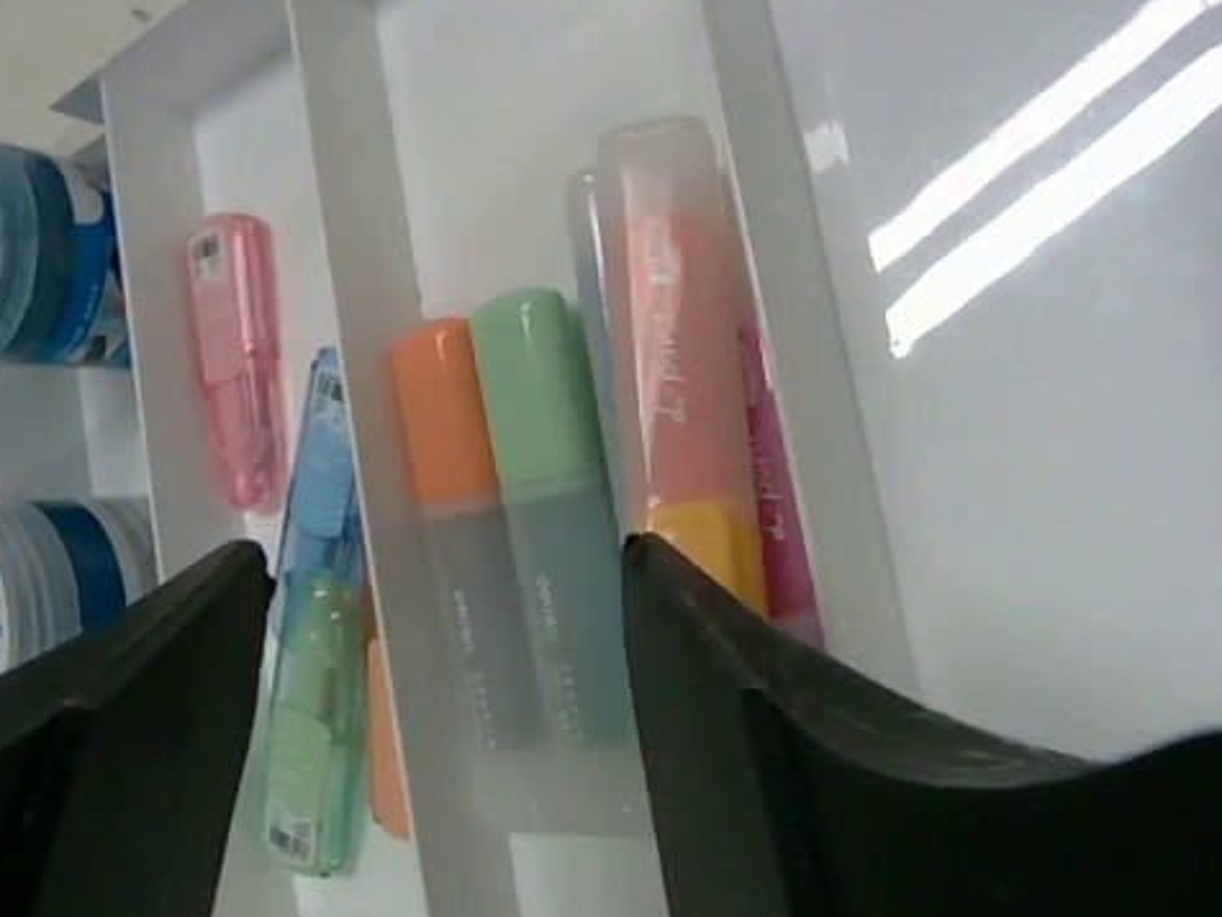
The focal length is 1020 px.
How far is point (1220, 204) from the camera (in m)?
0.160
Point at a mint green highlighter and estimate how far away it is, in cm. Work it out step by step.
Location: (317, 710)
Edges: (314, 574), (314, 874)
Size in the image = 874 - 574 = 300 px
Physical size ≈ 8.3 cm
Distance = focal length × physical size / size in the image = 1020 × 8.3 / 300 = 28.2 cm
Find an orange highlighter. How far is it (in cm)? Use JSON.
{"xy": [671, 247], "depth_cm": 19.1}
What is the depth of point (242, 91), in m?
0.302
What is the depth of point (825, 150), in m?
0.197
